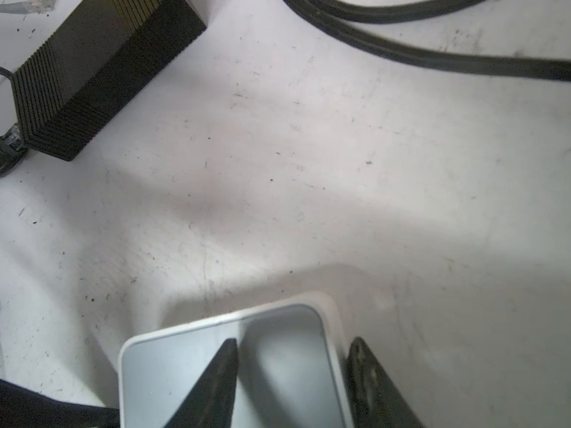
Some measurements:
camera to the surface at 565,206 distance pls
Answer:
8.5 cm
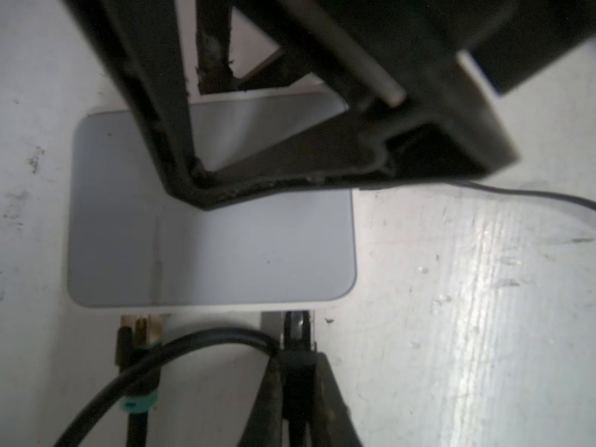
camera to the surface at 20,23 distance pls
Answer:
11.8 cm
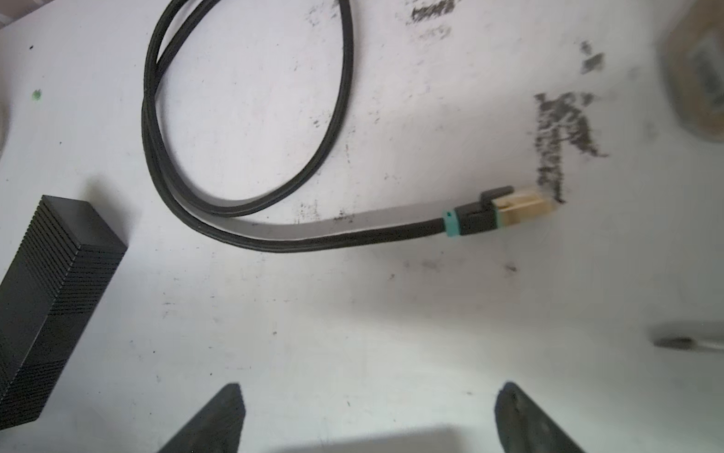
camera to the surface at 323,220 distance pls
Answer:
17.1 cm
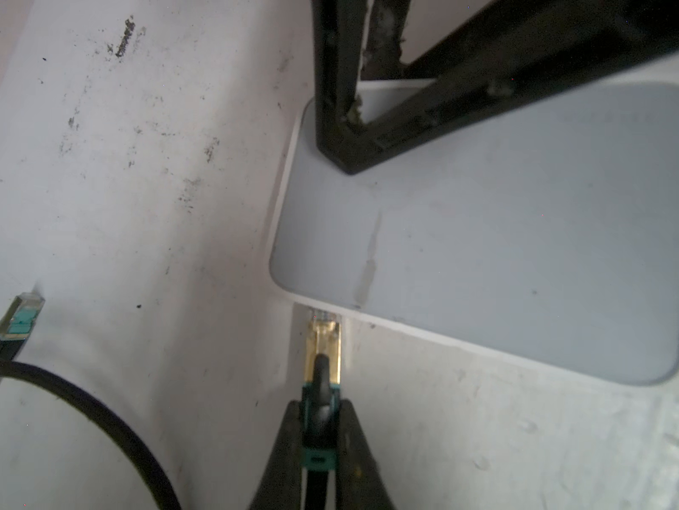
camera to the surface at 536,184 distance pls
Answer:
9.3 cm
